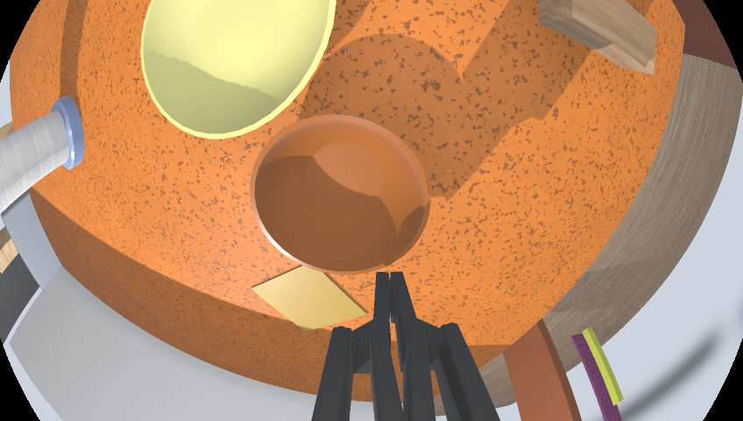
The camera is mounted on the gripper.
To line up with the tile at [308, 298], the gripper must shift left.
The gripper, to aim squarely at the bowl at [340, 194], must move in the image up.
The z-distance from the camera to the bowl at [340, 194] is 6.3 inches.
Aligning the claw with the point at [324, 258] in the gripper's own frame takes 1.6 inches left and 0.5 inches up.
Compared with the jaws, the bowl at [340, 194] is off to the left.
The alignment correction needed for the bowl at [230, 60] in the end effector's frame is 3.8 inches left and 5.5 inches up.
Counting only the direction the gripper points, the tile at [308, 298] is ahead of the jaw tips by 2.5 inches.
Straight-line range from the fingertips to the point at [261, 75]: 5.8 inches.
